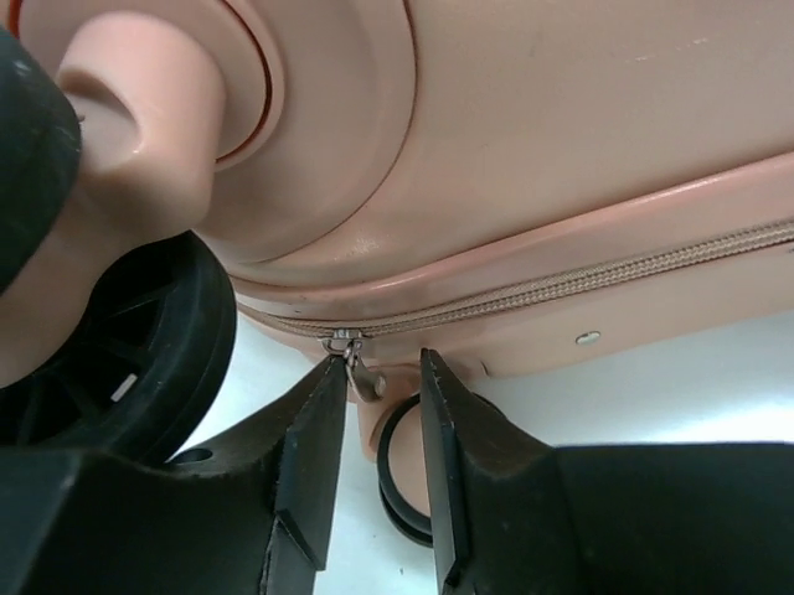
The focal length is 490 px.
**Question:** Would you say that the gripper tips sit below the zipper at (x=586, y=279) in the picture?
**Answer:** Yes

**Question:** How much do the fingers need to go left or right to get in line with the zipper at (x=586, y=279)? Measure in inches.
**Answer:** Right: 2.2in

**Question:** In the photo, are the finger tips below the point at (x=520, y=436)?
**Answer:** No

